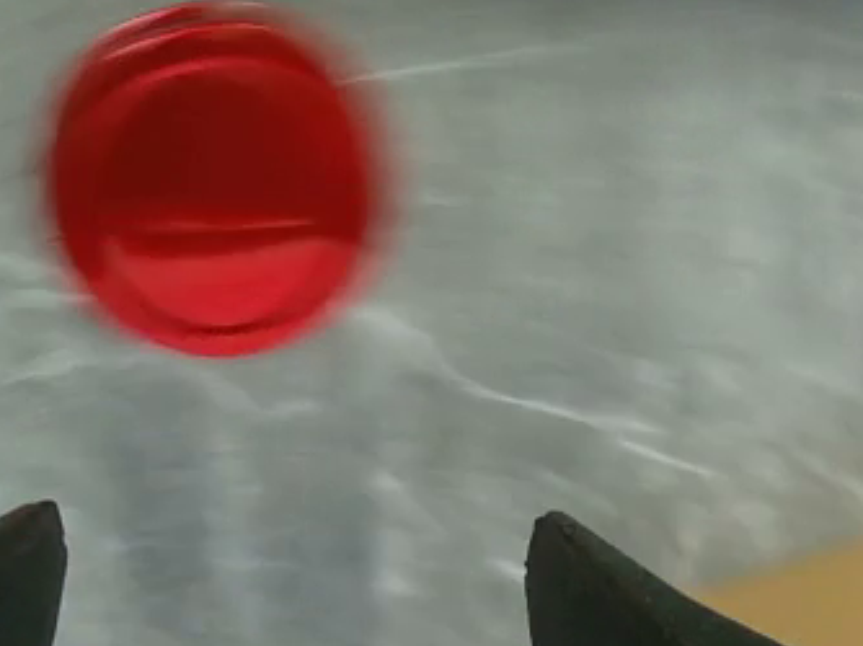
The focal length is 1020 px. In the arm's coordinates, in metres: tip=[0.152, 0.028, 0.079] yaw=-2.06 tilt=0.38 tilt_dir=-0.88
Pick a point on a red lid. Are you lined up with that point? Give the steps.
Red lid: at (210, 166)
Where the gripper would land: (256, 357)
Offset right in the image ≈ -0.006 m
Offset up in the image ≈ 0.037 m
Image right, in the arm's axes = (cos(yaw), sin(yaw)) = (cos(-2.06), sin(-2.06)) = (-0.470, -0.883)
Image up, in the arm's axes = (-sin(yaw), cos(yaw)) = (0.883, -0.470)
Move = offset right × image right + offset up × image up = -0.006 × (-0.470, -0.883) + 0.037 × (0.883, -0.470) = (0.035, -0.012) m
New position = tip + move = (0.152, 0.028) + (0.035, -0.012) = (0.187, 0.016) m
Length of the move = √(0.035² + (-0.012)²) = 0.037 m
Lined up (within 0.02 m)? 0.037 ≥ 0.02, so no
